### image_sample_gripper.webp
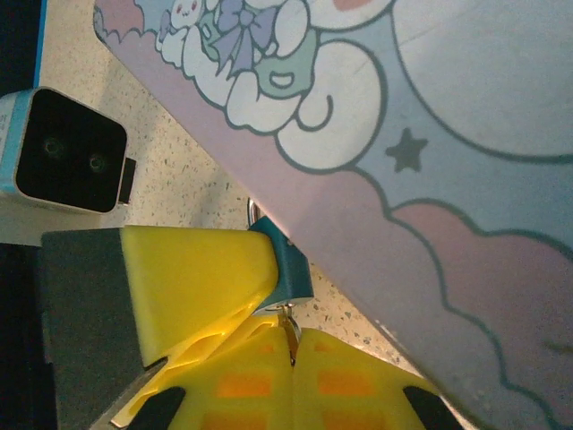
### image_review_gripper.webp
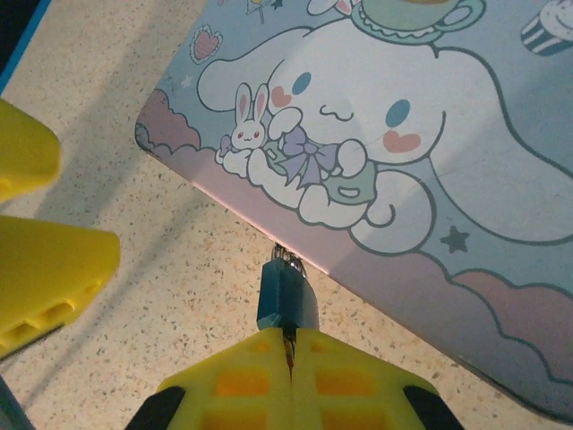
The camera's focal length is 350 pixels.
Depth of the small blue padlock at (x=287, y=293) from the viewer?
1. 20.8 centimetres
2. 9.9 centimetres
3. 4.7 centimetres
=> 2
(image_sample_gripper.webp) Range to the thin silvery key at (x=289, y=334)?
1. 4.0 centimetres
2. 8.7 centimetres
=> 2
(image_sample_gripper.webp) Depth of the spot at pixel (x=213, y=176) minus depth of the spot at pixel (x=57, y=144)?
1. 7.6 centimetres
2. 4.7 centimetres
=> 1
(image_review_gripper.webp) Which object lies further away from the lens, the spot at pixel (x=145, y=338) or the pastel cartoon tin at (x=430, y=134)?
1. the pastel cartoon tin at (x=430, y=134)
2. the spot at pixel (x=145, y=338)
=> 2
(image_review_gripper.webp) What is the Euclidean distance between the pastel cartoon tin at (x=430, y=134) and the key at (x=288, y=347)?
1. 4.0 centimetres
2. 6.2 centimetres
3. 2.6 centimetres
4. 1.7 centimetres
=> 2
